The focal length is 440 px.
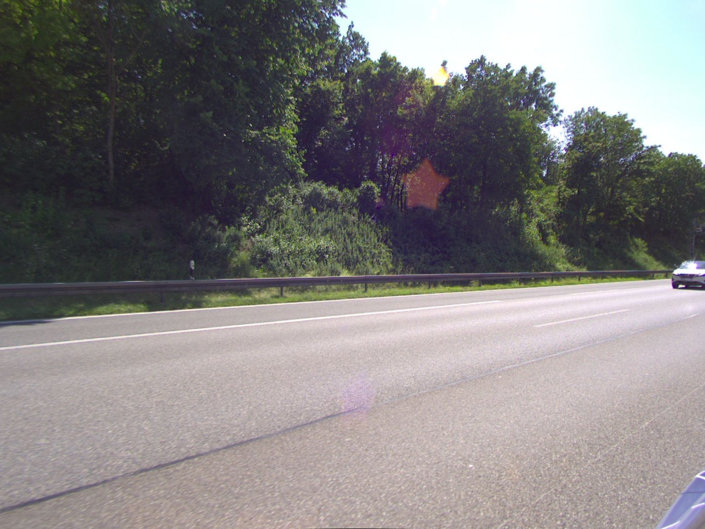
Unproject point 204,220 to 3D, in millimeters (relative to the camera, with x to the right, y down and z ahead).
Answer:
(-6289, -1798, 18693)

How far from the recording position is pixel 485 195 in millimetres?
35154

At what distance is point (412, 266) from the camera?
24996mm

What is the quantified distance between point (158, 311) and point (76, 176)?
919 cm

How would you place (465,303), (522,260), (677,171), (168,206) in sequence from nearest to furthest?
(465,303), (168,206), (522,260), (677,171)

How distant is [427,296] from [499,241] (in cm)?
1812

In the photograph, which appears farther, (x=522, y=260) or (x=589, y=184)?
(x=589, y=184)

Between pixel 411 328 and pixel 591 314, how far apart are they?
604 centimetres

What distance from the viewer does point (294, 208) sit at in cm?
2432

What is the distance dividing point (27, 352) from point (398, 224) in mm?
21898

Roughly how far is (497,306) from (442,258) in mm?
13166

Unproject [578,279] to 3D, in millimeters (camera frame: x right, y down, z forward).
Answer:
(15691, 985, 30106)

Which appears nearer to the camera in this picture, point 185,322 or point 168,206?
point 185,322

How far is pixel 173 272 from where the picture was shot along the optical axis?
1612 cm

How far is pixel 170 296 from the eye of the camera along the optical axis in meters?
15.1

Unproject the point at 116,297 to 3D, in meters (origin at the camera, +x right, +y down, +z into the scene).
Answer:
(-7.57, 1.01, 14.19)

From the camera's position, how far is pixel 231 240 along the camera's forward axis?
770 inches

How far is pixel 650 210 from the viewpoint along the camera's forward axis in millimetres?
62566

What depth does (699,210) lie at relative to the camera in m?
72.9

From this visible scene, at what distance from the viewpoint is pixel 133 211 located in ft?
62.7

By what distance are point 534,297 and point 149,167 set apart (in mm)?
18846

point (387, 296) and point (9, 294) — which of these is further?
point (387, 296)

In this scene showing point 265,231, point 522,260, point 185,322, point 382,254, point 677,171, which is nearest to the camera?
point 185,322
